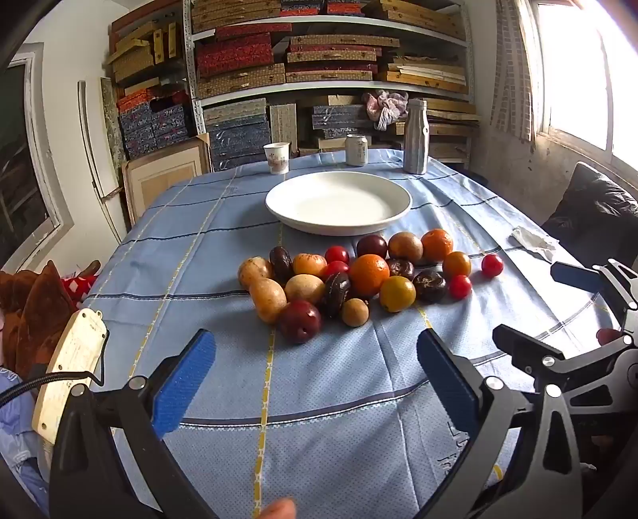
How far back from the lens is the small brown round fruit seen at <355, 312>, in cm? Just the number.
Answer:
22.4
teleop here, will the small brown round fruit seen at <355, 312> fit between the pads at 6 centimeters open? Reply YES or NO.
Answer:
YES
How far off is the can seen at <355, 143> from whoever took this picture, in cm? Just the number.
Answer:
62.2
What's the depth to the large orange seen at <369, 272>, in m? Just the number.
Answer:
0.246
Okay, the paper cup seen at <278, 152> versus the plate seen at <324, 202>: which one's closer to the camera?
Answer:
plate
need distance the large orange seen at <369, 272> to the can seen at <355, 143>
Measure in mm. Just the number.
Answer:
514
